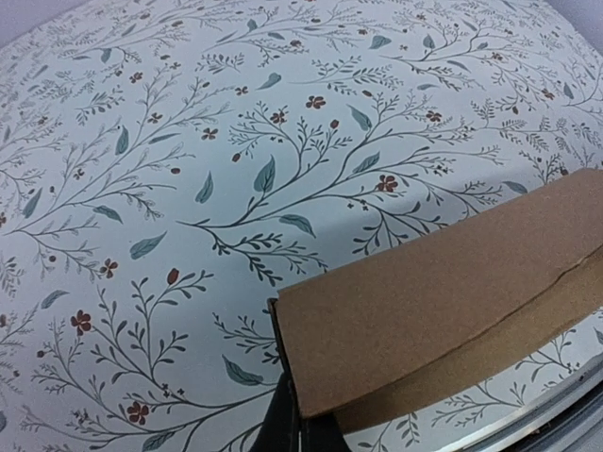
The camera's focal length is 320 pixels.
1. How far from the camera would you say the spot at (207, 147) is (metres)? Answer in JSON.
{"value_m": 0.245}
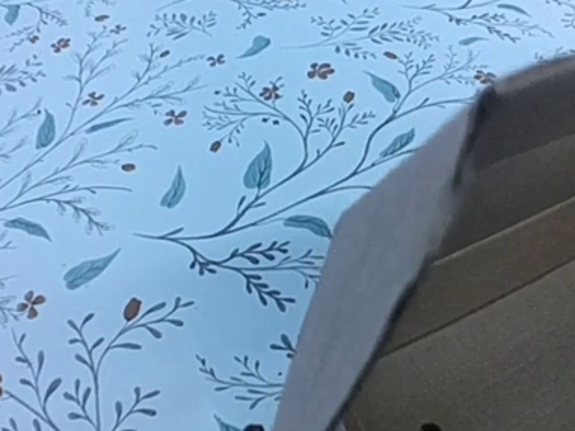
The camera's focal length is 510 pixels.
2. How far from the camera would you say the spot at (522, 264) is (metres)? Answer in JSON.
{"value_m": 0.197}
